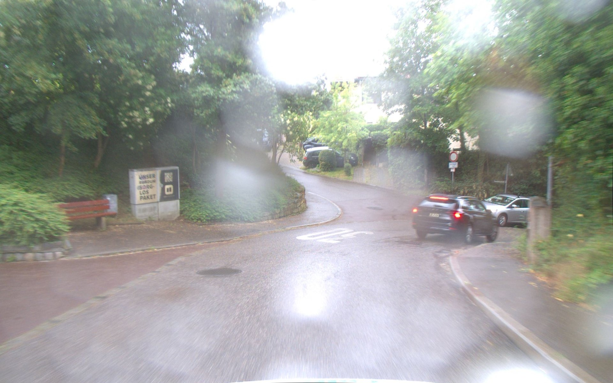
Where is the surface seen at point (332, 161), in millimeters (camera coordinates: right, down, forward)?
(1522, -1887, 37962)

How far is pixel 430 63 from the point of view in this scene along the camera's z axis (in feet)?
32.6

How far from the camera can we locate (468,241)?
16.1m

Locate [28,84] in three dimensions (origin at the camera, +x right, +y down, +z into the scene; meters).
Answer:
(-6.30, -2.20, 11.47)

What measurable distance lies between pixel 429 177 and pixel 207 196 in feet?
60.4

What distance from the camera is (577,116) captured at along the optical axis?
749cm

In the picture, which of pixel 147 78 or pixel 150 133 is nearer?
pixel 147 78

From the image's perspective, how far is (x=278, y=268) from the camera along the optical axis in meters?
9.72

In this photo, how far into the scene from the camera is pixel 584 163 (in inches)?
285

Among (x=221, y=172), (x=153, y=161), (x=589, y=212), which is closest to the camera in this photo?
(x=589, y=212)

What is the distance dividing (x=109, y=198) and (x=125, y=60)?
3.67 metres

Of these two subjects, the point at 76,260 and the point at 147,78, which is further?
the point at 147,78

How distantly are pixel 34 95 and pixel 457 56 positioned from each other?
1025 centimetres

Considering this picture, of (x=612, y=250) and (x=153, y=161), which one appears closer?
(x=612, y=250)

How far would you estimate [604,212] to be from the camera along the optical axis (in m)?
8.24

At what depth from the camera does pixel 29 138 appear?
15.5 m

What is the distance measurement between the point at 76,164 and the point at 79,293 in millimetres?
9820

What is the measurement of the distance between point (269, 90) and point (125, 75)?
3.86m

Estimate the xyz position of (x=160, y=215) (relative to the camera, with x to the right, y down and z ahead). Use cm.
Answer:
(-462, 78, 1575)

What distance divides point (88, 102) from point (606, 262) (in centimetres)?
1460

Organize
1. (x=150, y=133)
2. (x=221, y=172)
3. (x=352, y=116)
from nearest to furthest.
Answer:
(x=150, y=133) < (x=221, y=172) < (x=352, y=116)

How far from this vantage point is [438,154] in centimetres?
3112

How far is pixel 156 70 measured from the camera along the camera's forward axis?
14.8 m
